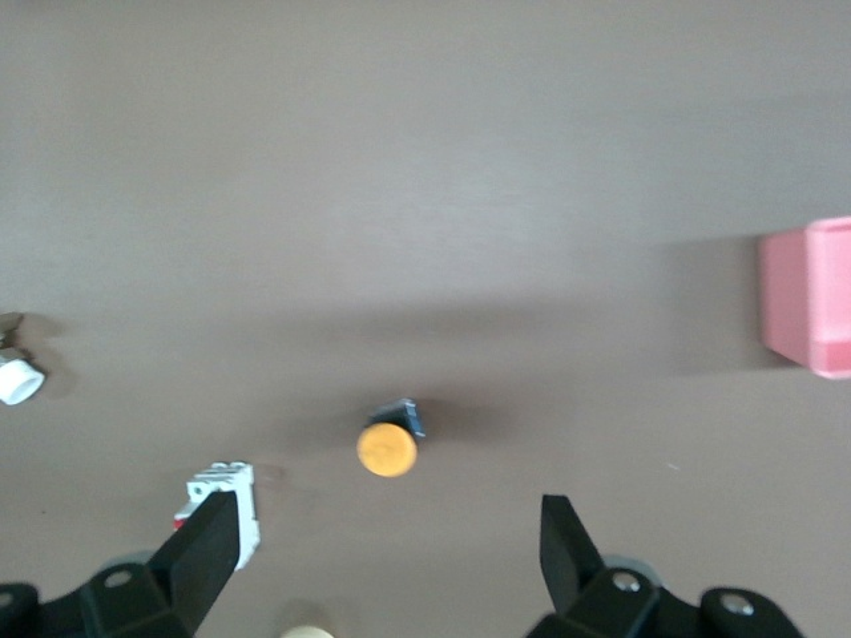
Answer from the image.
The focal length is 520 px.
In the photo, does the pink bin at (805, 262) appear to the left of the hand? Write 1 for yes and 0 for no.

0

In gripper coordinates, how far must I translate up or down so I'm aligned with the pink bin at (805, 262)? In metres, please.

The up/down offset of the pink bin at (805, 262) from the tool axis, in the gripper frame, is 0.078 m up.

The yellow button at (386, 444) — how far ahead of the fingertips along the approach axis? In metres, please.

0.195 m more.

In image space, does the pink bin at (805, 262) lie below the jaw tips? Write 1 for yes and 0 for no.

0.

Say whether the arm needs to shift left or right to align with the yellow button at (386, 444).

My answer: left.

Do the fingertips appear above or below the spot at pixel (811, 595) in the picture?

In the picture, the fingertips are above the spot at pixel (811, 595).

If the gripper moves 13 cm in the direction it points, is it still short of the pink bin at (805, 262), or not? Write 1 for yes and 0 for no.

1

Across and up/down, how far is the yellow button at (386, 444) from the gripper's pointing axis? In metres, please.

The gripper should go 0.017 m left and 0.050 m down.

